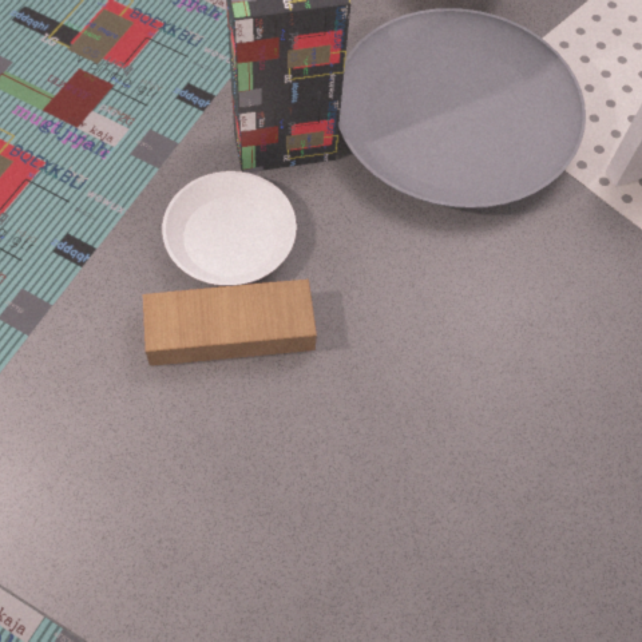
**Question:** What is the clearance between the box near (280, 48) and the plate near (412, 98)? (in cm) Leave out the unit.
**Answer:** 0.5

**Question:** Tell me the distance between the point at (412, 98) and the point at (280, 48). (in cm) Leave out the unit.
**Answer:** 21.4

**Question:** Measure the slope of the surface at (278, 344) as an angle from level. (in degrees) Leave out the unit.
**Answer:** 88

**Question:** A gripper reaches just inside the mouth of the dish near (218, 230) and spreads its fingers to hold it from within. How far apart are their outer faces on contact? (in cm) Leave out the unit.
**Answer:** 11.3

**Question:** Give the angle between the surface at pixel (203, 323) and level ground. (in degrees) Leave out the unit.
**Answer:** 0

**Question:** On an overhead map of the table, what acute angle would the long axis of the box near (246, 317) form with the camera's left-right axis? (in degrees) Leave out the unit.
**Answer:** 7

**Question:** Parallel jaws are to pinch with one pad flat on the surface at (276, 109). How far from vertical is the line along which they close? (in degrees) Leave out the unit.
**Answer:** 90

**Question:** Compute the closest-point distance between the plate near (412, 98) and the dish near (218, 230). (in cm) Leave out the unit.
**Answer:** 7.6

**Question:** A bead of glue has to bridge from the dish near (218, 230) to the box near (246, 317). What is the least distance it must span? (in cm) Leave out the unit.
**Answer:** 0.6

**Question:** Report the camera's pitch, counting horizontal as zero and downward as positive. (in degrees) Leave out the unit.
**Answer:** 64

